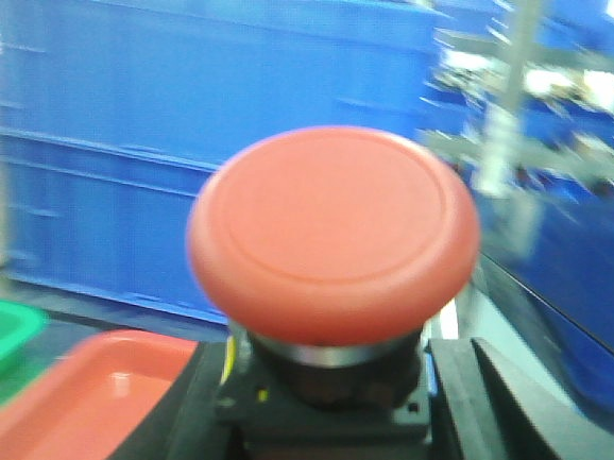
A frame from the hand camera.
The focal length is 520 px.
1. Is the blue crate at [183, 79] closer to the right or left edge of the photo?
Left.
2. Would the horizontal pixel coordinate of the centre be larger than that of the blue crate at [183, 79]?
Yes.
